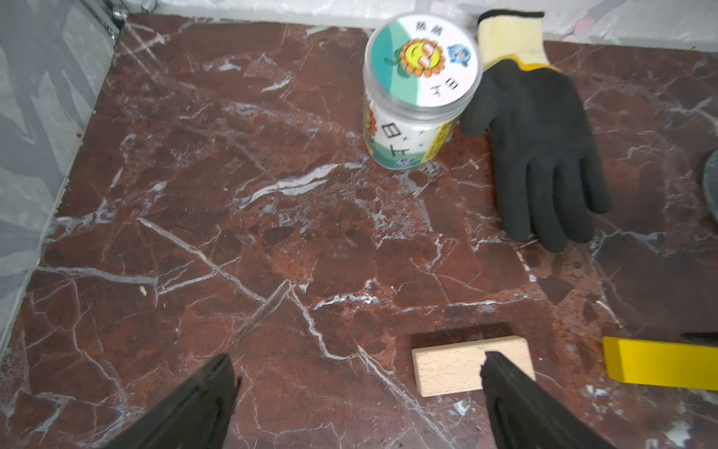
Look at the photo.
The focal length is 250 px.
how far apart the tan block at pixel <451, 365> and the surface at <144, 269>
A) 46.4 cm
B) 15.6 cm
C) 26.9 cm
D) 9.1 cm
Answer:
C
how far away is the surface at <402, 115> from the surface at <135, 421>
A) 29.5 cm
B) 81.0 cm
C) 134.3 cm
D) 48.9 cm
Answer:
A
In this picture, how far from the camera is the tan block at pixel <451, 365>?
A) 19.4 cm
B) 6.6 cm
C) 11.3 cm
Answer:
A
